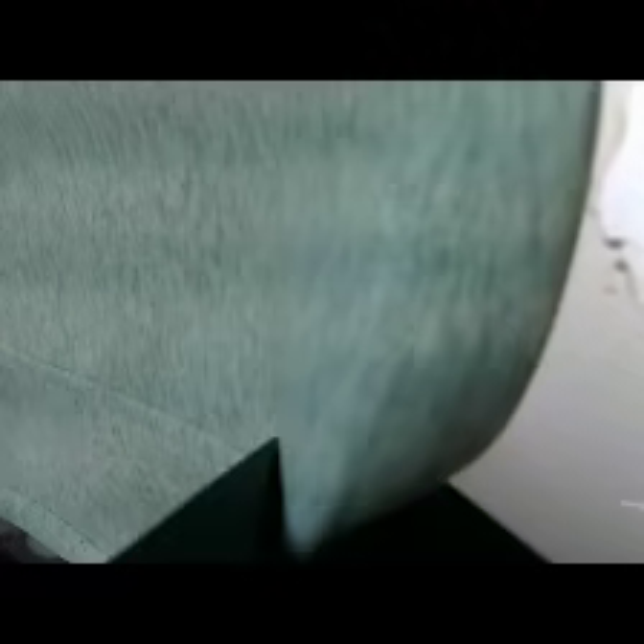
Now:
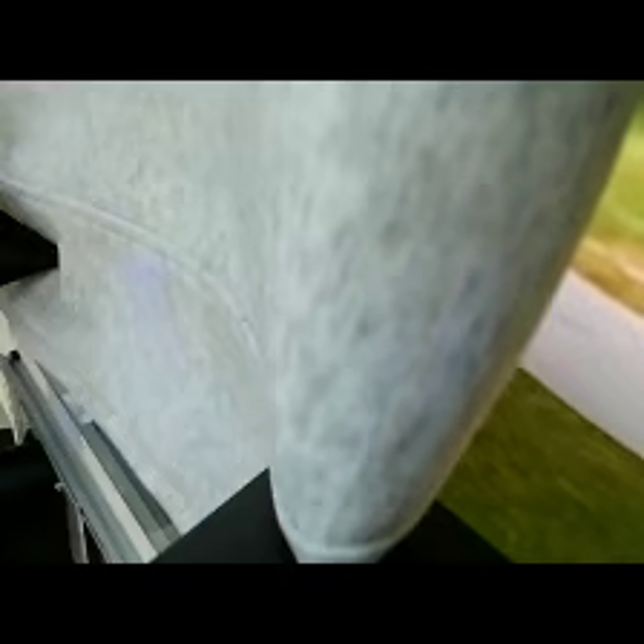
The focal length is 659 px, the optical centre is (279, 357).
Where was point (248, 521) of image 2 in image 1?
on the gripper
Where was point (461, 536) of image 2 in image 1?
on the gripper
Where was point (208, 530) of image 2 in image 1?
on the gripper
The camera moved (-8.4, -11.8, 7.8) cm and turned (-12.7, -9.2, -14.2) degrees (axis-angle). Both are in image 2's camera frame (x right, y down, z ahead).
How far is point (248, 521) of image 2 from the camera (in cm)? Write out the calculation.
Same point in image 1: it moves with the camera, so can't triangulate
Depth by eye ≈ 11.6 cm
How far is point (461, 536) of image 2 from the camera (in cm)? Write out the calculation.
Same point in image 1: it moves with the camera, so can't triangulate
Depth by eye ≈ 11.1 cm
